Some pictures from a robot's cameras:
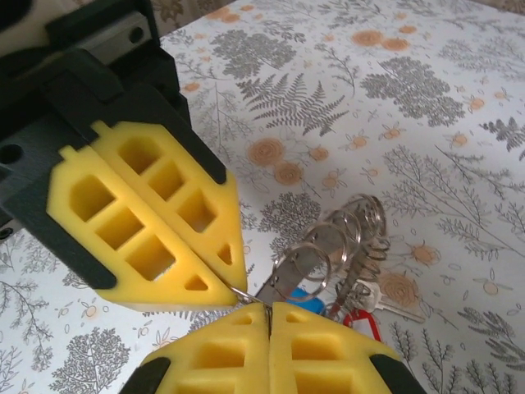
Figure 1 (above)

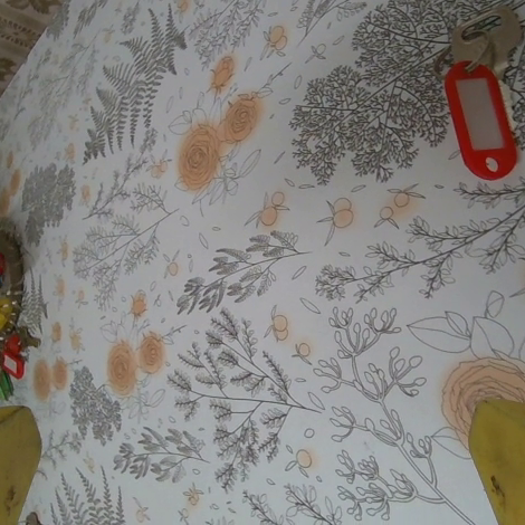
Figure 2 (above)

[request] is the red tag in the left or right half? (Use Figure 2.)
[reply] Right
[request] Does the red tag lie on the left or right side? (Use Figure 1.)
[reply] Right
